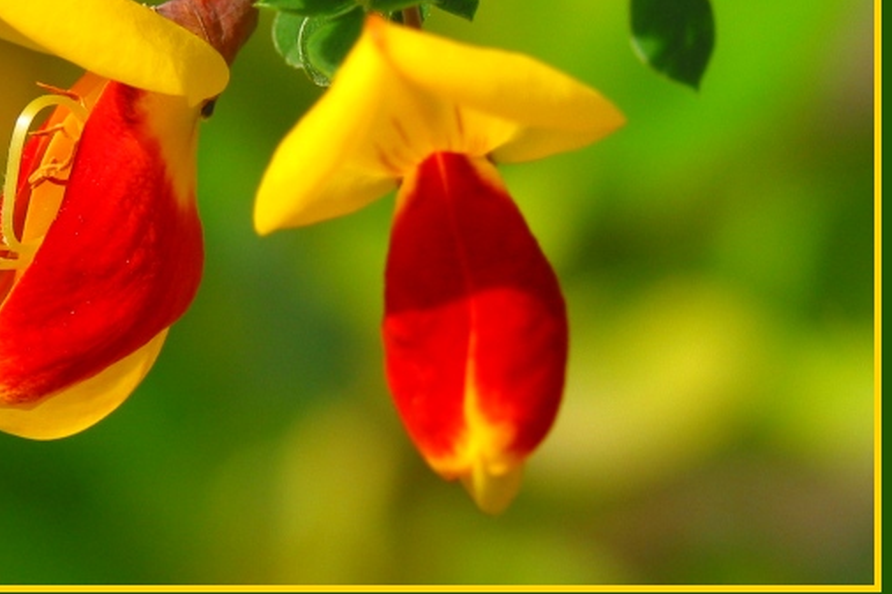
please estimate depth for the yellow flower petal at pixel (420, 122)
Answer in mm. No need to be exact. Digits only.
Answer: 124
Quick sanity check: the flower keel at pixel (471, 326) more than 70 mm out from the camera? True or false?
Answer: True.
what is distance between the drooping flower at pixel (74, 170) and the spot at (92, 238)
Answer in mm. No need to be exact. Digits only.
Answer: 5
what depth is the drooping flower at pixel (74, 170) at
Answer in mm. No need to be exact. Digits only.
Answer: 130
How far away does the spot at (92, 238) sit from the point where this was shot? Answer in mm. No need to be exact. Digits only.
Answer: 128
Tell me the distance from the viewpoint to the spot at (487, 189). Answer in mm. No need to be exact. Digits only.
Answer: 126
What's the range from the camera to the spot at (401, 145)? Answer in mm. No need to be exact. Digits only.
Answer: 125
